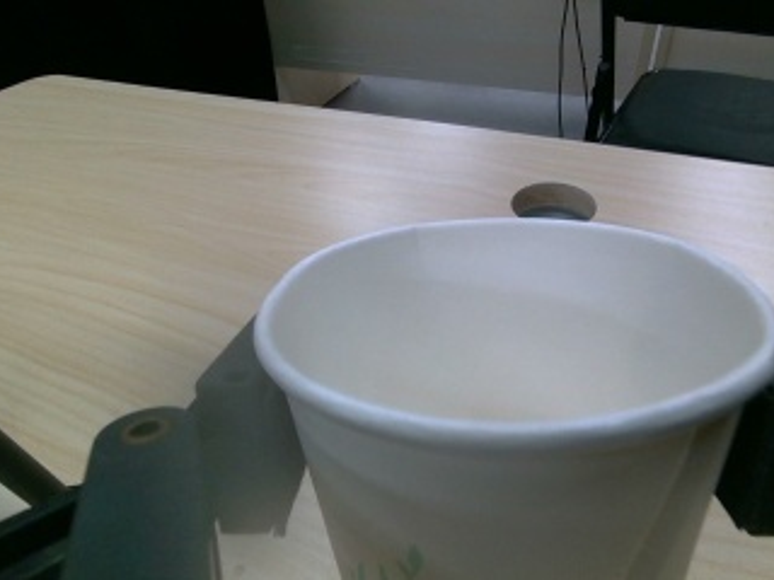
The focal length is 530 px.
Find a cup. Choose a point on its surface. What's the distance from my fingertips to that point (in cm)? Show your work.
Where the fingertips would meet: pixel (485, 329), depth ≈ 11.2 cm
Cup: pixel (518, 363), depth ≈ 11.3 cm
Forward = object depth − fingertip depth = 11.3 − 11.2 = 0.1 cm
Right of the fingertips ≈ 0.7 cm
Down from the fingertips ≈ 0.7 cm
Total distance = √(forward² + right² + down²) = √(0.1² + 0.7² + 0.7²) = 1.0 cm
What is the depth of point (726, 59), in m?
1.138
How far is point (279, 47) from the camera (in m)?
1.620
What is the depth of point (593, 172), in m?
0.335
